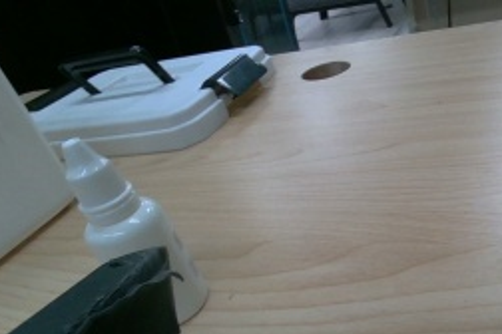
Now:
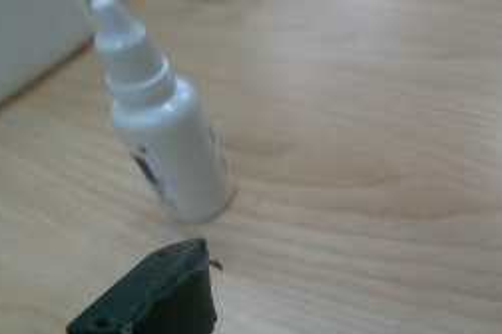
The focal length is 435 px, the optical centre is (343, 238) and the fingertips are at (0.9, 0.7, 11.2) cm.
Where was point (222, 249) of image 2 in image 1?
out of view
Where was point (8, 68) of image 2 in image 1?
out of view
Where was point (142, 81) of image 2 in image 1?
[108, 201]
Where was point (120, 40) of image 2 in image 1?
[85, 170]
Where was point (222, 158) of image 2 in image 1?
[192, 263]
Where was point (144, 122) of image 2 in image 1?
[112, 235]
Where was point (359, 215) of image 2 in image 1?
[325, 288]
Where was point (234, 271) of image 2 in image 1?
out of view
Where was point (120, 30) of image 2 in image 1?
[85, 162]
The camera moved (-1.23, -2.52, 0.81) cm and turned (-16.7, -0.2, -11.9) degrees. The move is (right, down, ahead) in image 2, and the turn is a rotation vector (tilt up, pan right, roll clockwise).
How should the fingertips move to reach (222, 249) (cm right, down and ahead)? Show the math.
Same point in image 1: out of view, so can't triangulate
Depth by eye ≈ 17.0 cm
Right of the camera = (x - centre x) × depth / focal length = (222 - 343) × 17.0 / 435 = -4.7 cm
Down from the camera = (y - centre y) × depth / focal length = (249 - 238) × 17.0 / 435 = 0.4 cm
From the fingertips = (right, down, depth) - fingertips = (-4.7, 0.4, 17.0) - (0.9, 0.7, 11.2) = (-5.6, -0.3, 5.8) cm
Between the fingers? no
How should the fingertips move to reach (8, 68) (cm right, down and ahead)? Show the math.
Same point in image 1: out of view, so can't triangulate
Depth by eye ≈ 23.5 cm
Right of the camera ≈ -18.3 cm
Down from the camera ≈ -9.3 cm
From the fingertips = (right, down, depth) - fingertips = (-18.3, -9.3, 23.5) - (0.9, 0.7, 11.2) = (-19.2, -10.0, 12.3) cm
Between the fingers? no
